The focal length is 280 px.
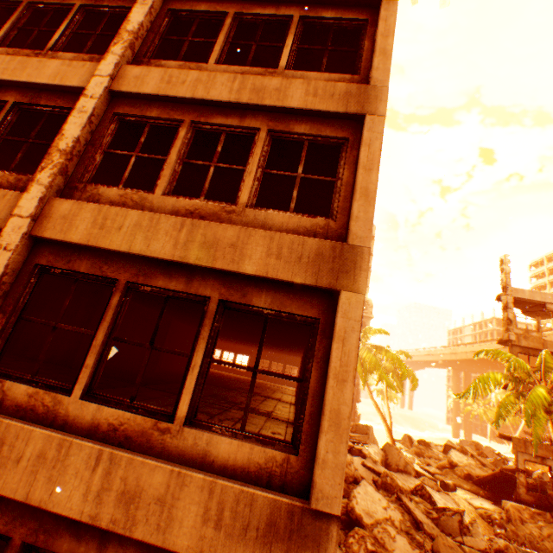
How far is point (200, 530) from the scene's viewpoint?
9.20 feet

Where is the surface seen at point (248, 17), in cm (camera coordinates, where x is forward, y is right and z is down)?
(579, -59, -542)

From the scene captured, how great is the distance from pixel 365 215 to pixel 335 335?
1.73 meters

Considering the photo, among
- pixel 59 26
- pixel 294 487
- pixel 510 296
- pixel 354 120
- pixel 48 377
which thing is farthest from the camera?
pixel 510 296

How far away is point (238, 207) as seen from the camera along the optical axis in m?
4.20

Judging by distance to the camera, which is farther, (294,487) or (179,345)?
(179,345)

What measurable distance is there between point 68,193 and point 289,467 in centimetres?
516

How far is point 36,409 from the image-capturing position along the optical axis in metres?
3.43

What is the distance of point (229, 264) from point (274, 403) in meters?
8.79

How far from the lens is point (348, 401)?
3.11 m

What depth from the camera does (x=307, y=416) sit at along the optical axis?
320 centimetres

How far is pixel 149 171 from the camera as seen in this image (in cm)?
769

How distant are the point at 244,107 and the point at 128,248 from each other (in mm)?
3098

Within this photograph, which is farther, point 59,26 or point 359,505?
point 359,505

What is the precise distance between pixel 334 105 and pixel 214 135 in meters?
2.66

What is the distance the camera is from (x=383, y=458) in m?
15.4

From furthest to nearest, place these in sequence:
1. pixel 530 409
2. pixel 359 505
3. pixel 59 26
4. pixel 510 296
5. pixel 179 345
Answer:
pixel 510 296, pixel 179 345, pixel 530 409, pixel 359 505, pixel 59 26

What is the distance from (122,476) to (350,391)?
2667 millimetres

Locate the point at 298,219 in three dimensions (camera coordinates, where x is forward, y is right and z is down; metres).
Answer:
(4.06, 0.32, -0.83)

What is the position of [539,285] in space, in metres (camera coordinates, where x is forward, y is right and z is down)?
(64.38, 61.26, 2.11)

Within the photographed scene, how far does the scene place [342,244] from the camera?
147 inches

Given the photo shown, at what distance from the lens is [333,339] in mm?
3352

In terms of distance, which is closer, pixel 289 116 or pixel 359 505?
pixel 289 116
